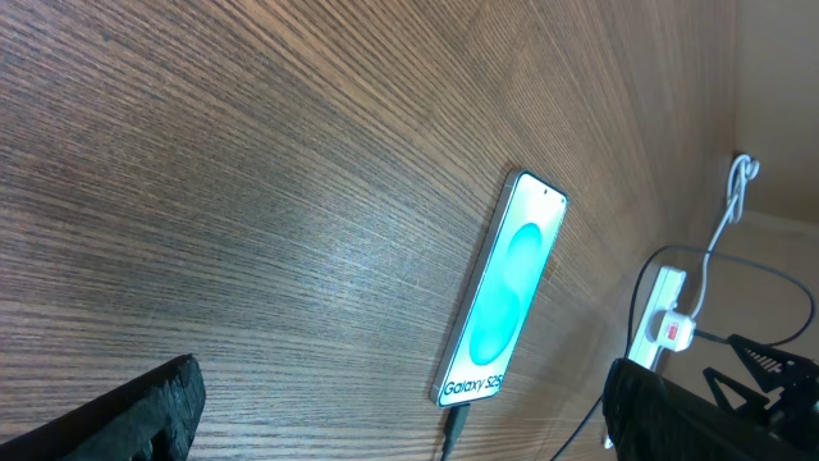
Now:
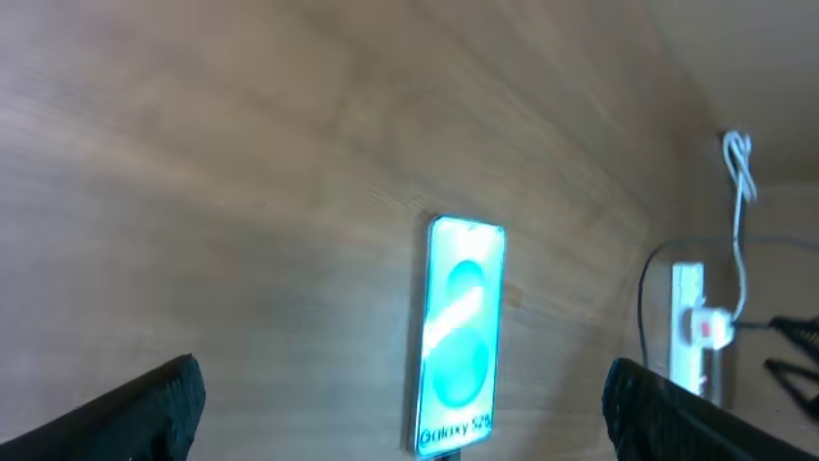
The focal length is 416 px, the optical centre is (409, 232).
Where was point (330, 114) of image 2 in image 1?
[465, 23]
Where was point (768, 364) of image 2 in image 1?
[707, 371]
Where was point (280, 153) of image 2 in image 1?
[410, 53]
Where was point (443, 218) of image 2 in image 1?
[526, 174]
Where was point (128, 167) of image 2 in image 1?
[257, 17]
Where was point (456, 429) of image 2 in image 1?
[473, 385]
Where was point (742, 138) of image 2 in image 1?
[751, 163]
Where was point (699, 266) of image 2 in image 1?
[683, 274]
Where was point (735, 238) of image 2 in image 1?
[707, 253]
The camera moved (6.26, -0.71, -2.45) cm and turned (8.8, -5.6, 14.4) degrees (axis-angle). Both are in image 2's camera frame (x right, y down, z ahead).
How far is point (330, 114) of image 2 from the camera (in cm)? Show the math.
Match in image 1: (465, 23)
Lens distortion: small
Without the rotation = (465, 23) rotated by (-8.8, 5.6, -14.4) degrees = (458, 84)
Parallax in x = 458 − 330 = 128 px
Pixels from centre = 458 − 409 = 49 px
Depth = (focal length × move right − pixels from centre × move ahead) / parallax = (416 × 6.26 − 49 × (-2.45)) / 128 = (2604.16 − (-120.05)) / 128 = 2724.21 / 128 = 21.3 cm
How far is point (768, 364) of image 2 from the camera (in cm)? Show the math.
Match in image 1: (707, 371)
Lens distortion: small
Without the rotation = (707, 371) rotated by (-8.8, 5.6, -14.4) degrees = (831, 363)
Parallax in x = 831 − 768 = 63 px
Pixels from centre = 831 − 409 = 422 px
Depth = (focal length × move right − pixels from centre × move ahead) / parallax = (416 × 6.26 − 422 × (-2.45)) / 63 = (2604.16 − (-1033.9)) / 63 = 3638.06 / 63 = 57.7 cm
